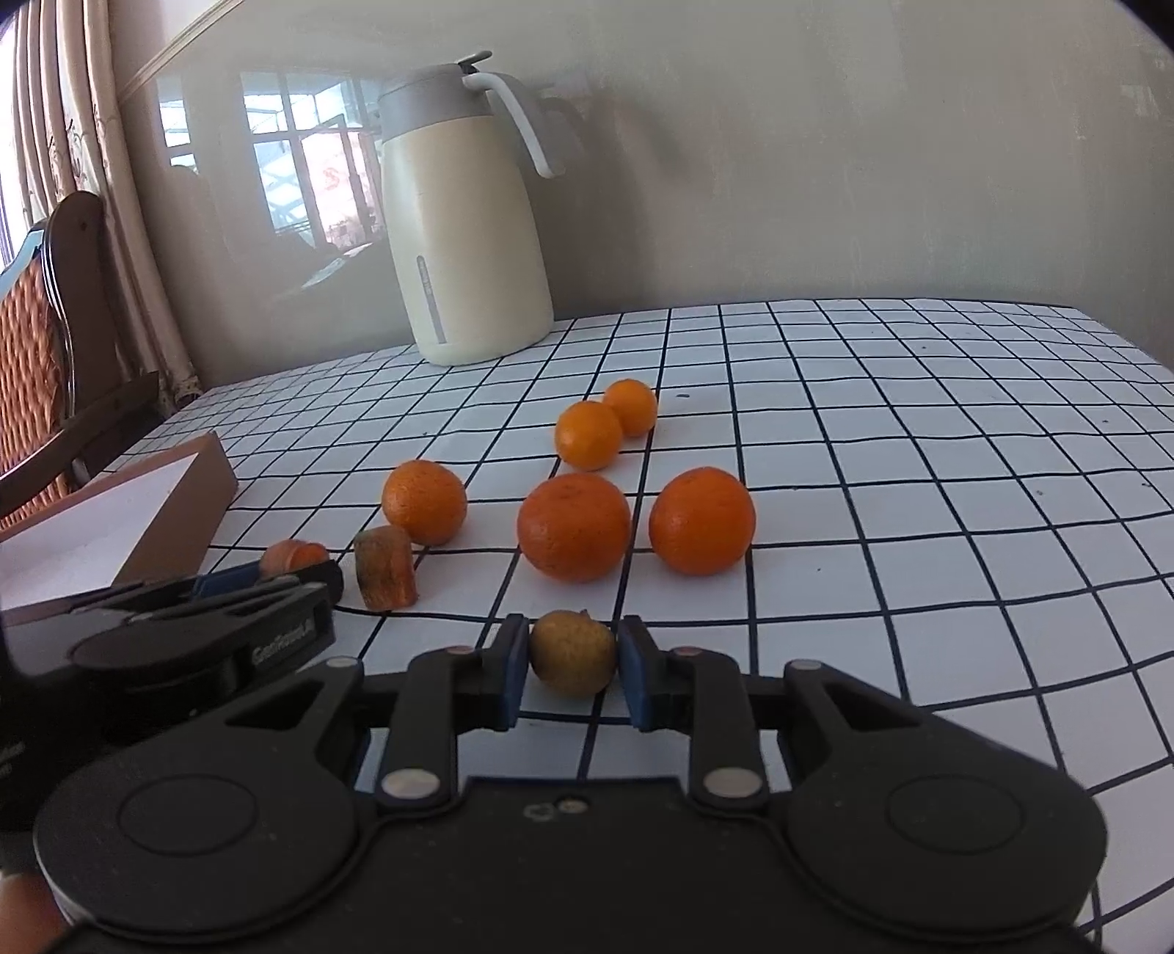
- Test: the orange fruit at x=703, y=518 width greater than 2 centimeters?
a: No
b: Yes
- b
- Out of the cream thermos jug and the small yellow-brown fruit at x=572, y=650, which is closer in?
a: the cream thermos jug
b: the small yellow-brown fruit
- b
